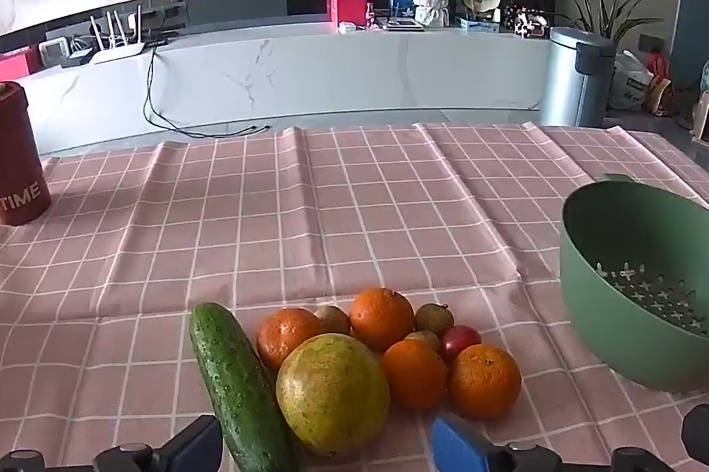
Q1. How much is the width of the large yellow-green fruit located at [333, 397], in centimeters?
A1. 5.8 cm.

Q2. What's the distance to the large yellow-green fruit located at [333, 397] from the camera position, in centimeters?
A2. 25.2 cm.

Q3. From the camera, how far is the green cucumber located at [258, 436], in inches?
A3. 10.2 in.

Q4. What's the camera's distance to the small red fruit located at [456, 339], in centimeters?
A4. 32.5 cm.

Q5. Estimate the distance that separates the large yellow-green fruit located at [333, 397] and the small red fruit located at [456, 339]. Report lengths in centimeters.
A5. 11.3 cm.

